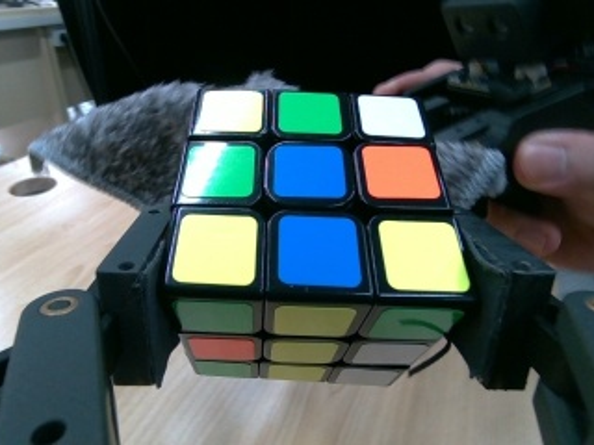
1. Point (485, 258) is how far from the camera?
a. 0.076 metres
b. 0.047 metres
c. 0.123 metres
a. 0.076 metres
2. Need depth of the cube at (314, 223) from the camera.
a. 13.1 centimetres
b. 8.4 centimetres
b. 8.4 centimetres
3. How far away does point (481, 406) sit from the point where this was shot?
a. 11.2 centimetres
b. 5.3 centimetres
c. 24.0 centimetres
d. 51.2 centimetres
c. 24.0 centimetres
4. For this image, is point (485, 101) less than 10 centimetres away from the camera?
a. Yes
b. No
b. No
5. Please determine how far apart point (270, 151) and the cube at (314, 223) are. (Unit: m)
0.022 metres.
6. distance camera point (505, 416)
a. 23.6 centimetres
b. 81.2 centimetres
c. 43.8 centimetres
a. 23.6 centimetres
